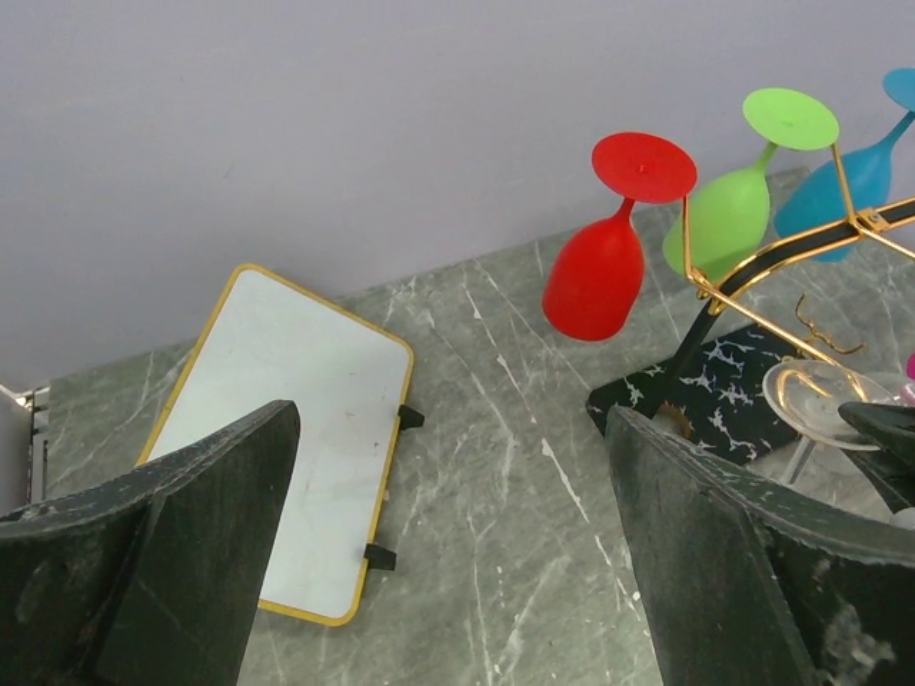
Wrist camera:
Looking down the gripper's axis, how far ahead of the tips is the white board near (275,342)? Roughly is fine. 27 centimetres
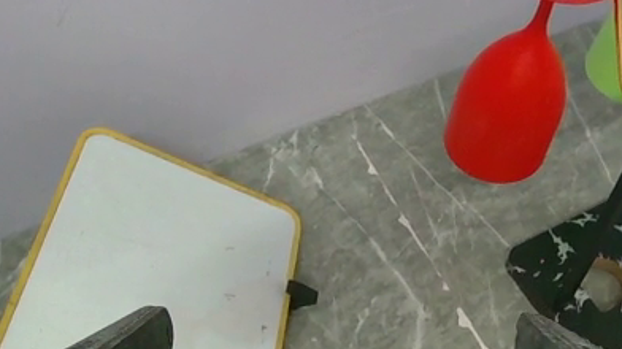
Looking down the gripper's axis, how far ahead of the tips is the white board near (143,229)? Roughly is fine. 26 centimetres
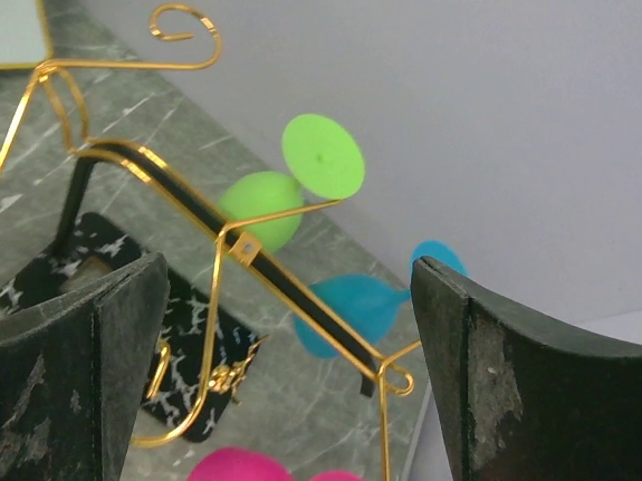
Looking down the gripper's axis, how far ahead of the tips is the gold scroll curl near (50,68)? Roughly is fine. 15 centimetres
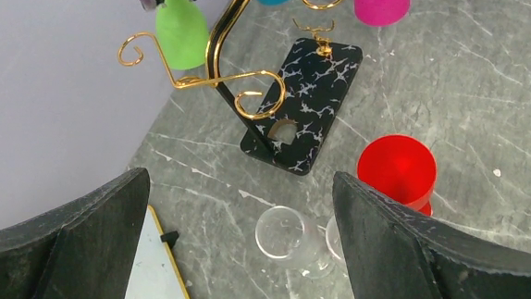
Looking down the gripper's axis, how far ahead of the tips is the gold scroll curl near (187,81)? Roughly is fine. 24 centimetres
